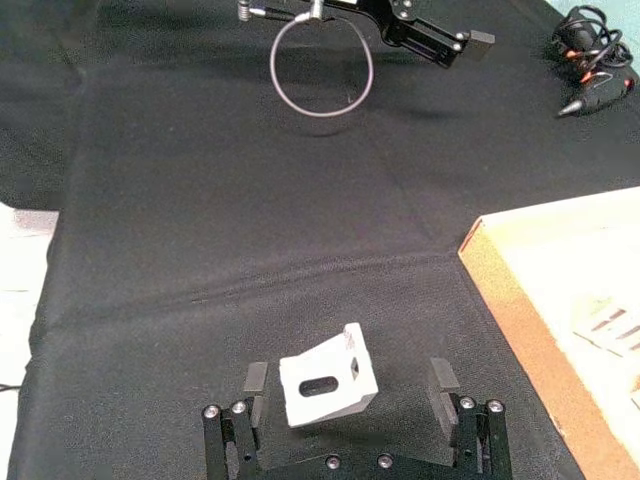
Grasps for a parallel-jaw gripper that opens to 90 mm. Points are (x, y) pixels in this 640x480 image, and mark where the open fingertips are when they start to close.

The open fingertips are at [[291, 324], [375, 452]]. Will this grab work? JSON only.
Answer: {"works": true}

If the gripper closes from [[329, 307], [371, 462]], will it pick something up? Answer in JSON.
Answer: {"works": true}

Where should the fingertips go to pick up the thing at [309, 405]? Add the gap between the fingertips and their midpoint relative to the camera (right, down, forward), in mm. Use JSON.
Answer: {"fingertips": [[293, 323], [385, 443]], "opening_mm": 77, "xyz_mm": [9, 73, 207]}

